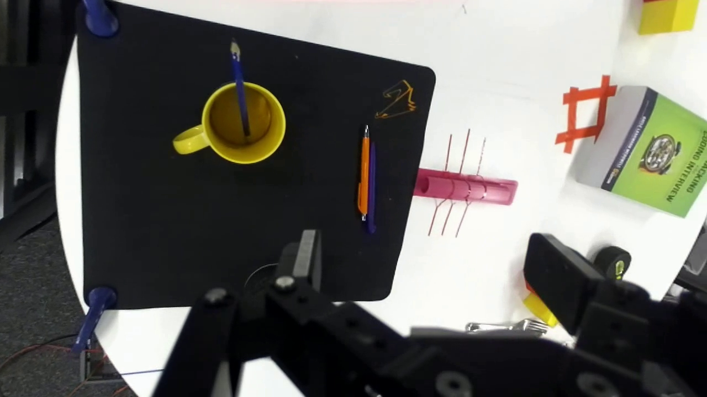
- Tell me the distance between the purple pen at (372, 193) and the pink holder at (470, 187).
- Approx. 156 mm
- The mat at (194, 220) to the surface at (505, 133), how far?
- Approx. 480 mm
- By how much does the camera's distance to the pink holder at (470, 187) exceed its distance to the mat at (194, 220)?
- Approx. 89 mm
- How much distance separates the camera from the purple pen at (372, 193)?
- Approx. 548 mm
